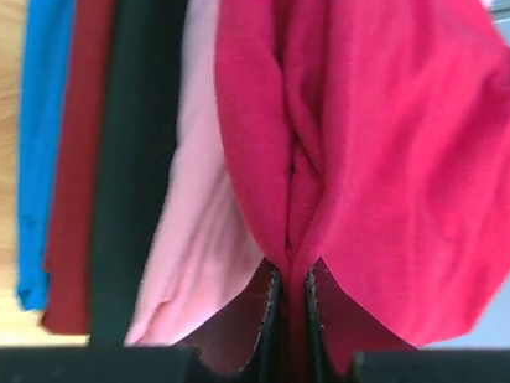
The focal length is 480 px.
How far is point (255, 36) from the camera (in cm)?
15.4
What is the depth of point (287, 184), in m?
0.14
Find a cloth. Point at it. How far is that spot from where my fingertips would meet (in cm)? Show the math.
Where the fingertips would meet: pixel (294, 266), depth ≈ 14.9 cm
Cloth: pixel (48, 26), depth ≈ 19.0 cm
Ahead = object depth - fingertip depth = 19.0 - 14.9 = 4.1 cm
Right of the fingertips ≈ -9.9 cm
Down from the fingertips ≈ -9.0 cm
Total distance = √(ahead² + right² + down²) = √(4.1² + (-9.9)² + (-9.0)²) = 14.0 cm
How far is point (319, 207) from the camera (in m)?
0.14
